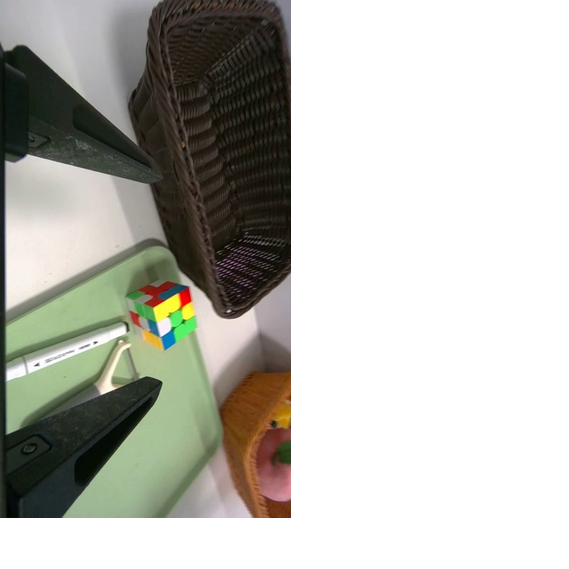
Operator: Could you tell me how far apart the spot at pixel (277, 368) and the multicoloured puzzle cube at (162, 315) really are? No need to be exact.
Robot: roughly 37 cm
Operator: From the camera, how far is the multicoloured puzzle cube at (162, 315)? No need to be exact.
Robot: Estimated at 28 cm.
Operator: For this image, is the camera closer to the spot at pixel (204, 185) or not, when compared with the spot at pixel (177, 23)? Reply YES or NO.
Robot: NO
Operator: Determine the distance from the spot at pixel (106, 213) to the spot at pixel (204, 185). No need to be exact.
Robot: Approximately 16 cm.
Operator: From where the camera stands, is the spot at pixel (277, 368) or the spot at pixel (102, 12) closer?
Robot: The nearer one is the spot at pixel (102, 12).
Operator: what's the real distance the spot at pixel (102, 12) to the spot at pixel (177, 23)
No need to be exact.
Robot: About 11 cm, straight-line.
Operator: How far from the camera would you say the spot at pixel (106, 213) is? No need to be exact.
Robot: Its depth is about 29 cm.
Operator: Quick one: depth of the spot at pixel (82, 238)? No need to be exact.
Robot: The depth is 28 cm.
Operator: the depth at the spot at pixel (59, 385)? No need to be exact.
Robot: Maybe 27 cm.
